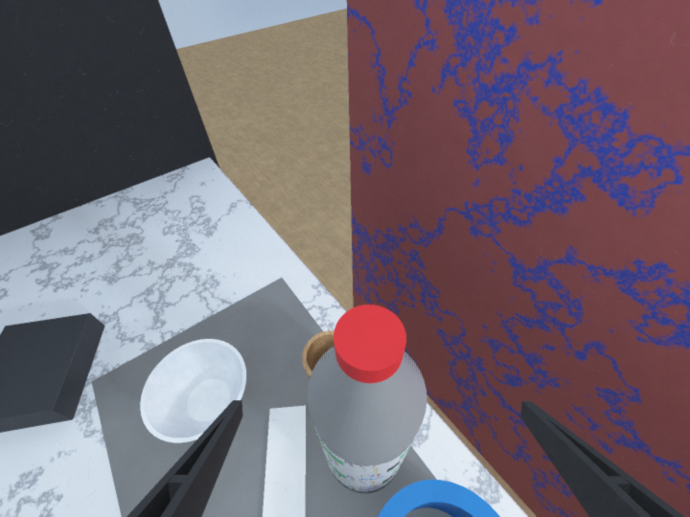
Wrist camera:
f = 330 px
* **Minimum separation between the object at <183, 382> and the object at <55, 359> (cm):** 8.7
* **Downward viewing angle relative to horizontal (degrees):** 49
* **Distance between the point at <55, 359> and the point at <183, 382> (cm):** 13.3
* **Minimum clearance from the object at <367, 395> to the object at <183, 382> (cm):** 7.6
